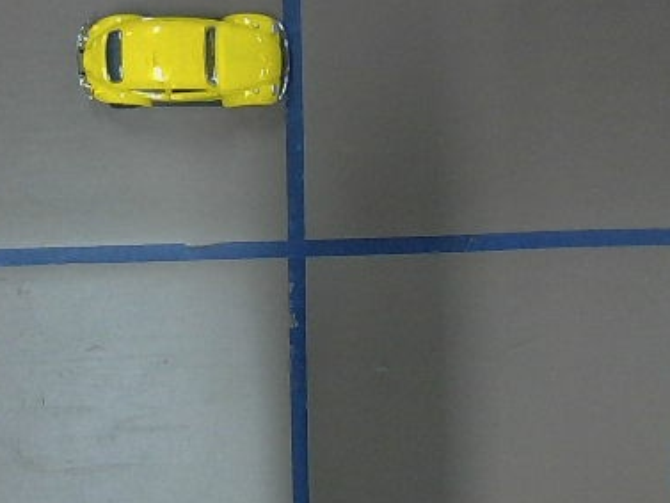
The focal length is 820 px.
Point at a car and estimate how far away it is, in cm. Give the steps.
Position in the image: (141, 61)
Opposite edges: (79, 59), (288, 59)
Apparent span = 288 − 79 = 209 px
Physical span ≈ 11.4 cm
Depth = focal length × physical span / apparent span = 820 × 11.4 / 209 = 44.7 cm
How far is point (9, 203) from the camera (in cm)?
47.1
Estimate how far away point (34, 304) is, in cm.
48.1
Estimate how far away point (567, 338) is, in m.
0.494
